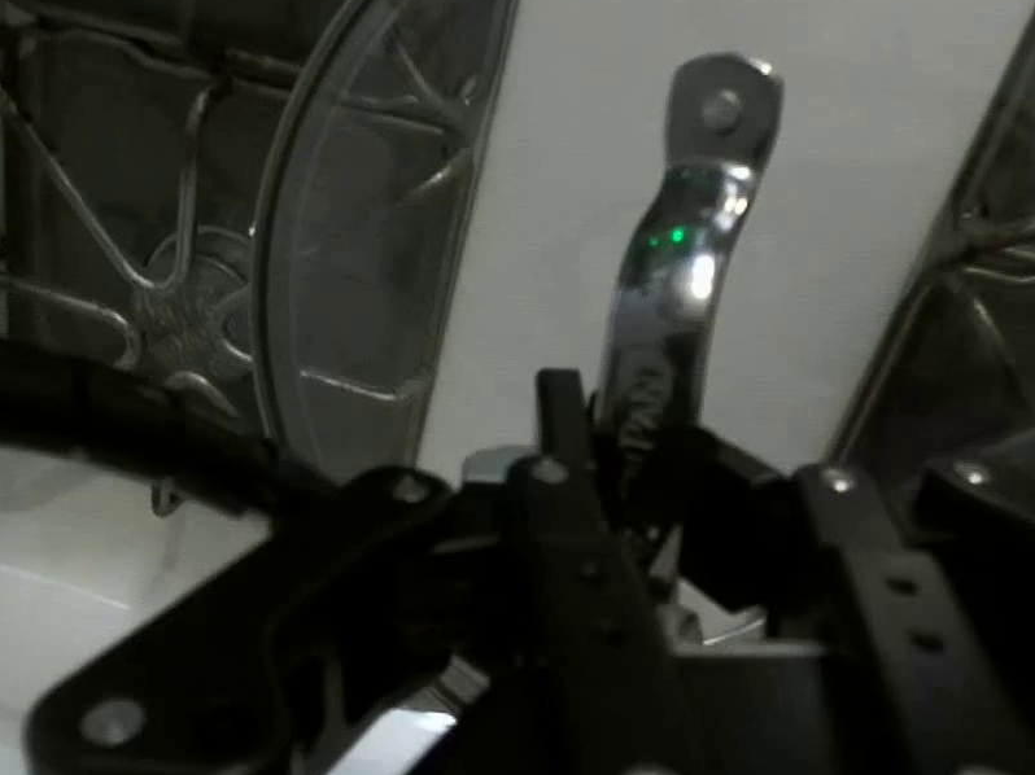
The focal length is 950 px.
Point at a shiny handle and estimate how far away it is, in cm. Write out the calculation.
Pixel: (678, 253)
Endpoints: (630, 449), (739, 55)
Size in the image = sqrt((739 - 630)^2 + (449 - 55)^2) = 409 px
Physical size: about 6.6 cm
Distance = focal length * physical size / size in the image = 950 * 6.6 / 409 = 15.3 cm
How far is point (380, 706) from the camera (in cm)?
12.1
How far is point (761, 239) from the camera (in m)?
0.36
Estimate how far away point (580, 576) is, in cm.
9.9
